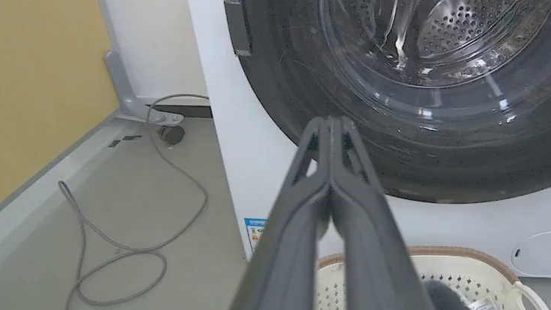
**Question:** Is pixel [1, 24] or is pixel [189, 121] the farther one from the camera?
**Answer:** Checking pixel [1, 24] against pixel [189, 121], the farther from the camera turns out to be pixel [189, 121].

**Question:** how far apart pixel [397, 104] and pixel [206, 253]
**Answer:** A string stretched from pixel [397, 104] to pixel [206, 253] would measure 0.498 meters.

**Question:** am i right that pixel [193, 174] is further from camera than pixel [397, 104]
**Answer:** Yes.

**Question:** If I'm looking through this camera, how far away is pixel [51, 296]?
**Answer:** In camera coordinates, pixel [51, 296] has a depth of 0.761 meters.

**Question:** Is the camera closer to pixel [215, 157] than to pixel [206, 253]?
**Answer:** No.

**Question:** What's the spatial distance between pixel [1, 24] and pixel [193, 174]?
**Answer:** The distance of pixel [1, 24] from pixel [193, 174] is about 0.502 meters.

